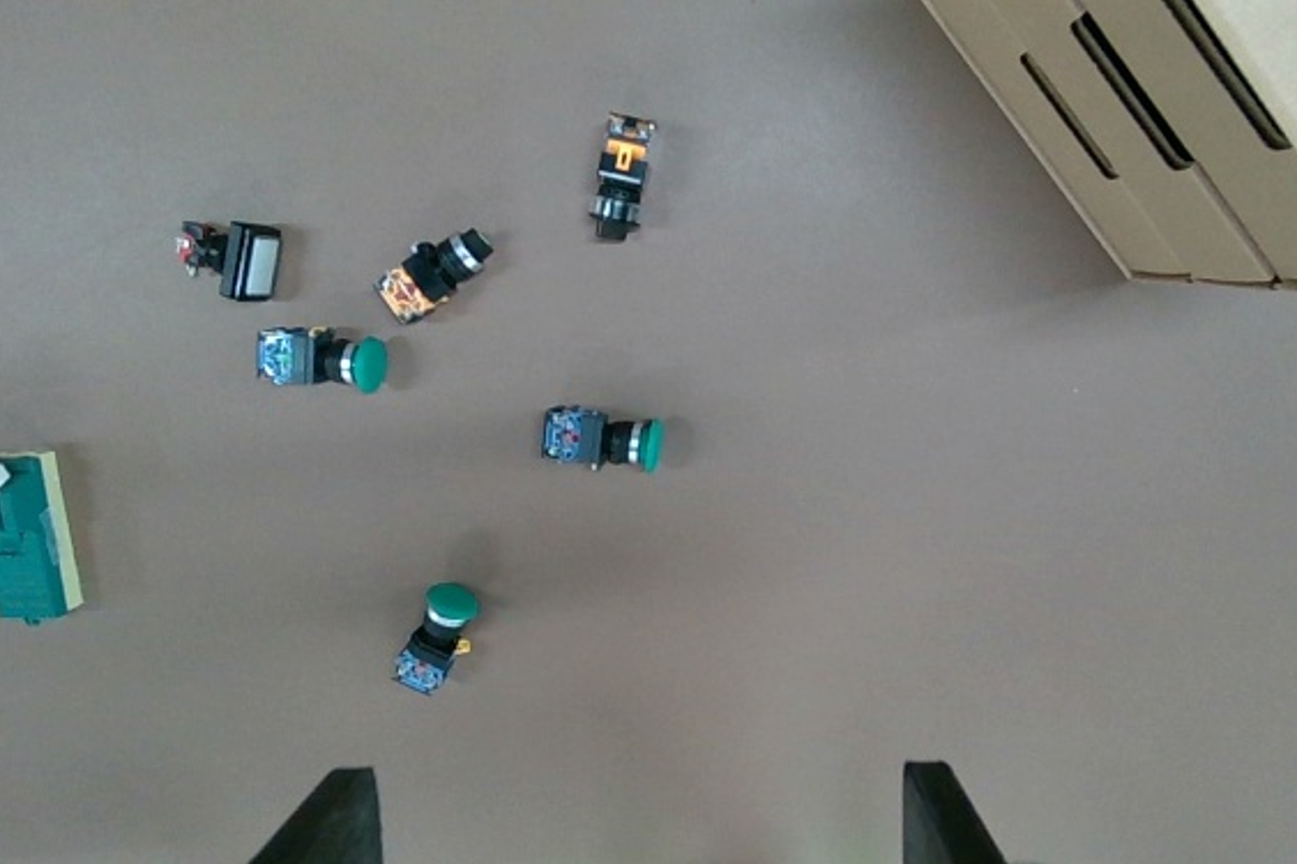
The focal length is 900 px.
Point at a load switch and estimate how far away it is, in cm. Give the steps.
Position in the image: (21, 535)
Edges: (1, 454), (33, 623)
Size in the image = sqrt((33 - 1)^2 + (623 - 454)^2) = 172 px
Real size: about 12.5 cm
Depth = focal length * real size / size in the image = 900 * 12.5 / 172 = 65.4 cm
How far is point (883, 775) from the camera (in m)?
0.688
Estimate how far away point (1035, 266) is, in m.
0.598
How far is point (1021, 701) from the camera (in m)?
0.671
